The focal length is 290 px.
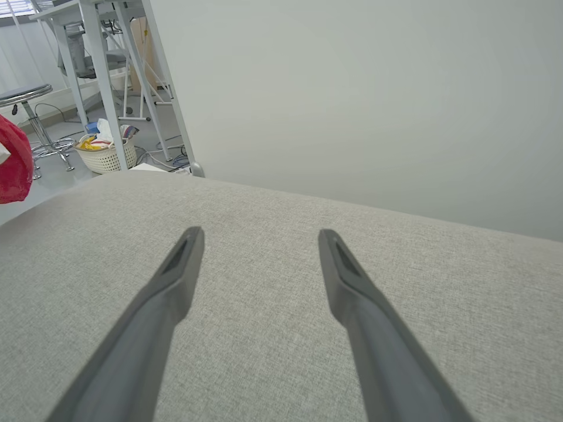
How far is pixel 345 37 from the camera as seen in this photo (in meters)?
0.452

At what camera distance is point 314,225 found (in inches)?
12.68

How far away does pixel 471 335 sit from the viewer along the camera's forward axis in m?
0.206

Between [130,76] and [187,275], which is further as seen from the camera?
[130,76]

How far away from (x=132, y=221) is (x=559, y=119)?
568 millimetres

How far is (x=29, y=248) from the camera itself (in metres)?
0.334

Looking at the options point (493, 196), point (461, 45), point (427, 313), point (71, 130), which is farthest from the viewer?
point (71, 130)

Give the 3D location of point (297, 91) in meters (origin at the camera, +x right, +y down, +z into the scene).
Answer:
(0.028, -0.222, 0.538)

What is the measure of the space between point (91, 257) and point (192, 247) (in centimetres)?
28.5

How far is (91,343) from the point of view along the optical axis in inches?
8.51

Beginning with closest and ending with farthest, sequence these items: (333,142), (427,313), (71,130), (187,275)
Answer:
(187,275) < (427,313) < (333,142) < (71,130)

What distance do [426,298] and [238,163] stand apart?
56.7 cm

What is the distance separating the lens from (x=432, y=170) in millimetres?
504

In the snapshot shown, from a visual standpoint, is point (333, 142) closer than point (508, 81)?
No

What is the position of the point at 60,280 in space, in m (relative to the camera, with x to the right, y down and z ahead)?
(-0.235, 0.074, 0.279)

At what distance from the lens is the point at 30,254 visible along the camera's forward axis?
0.322m

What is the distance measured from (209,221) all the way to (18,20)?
3241 millimetres

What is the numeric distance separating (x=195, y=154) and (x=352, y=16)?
0.512 meters

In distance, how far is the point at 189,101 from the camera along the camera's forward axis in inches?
26.99

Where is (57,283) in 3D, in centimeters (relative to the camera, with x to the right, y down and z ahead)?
(-23.5, 7.7, 27.5)

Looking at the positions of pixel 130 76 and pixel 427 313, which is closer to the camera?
pixel 427 313

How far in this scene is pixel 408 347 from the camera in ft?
0.215

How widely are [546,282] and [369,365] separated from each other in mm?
261
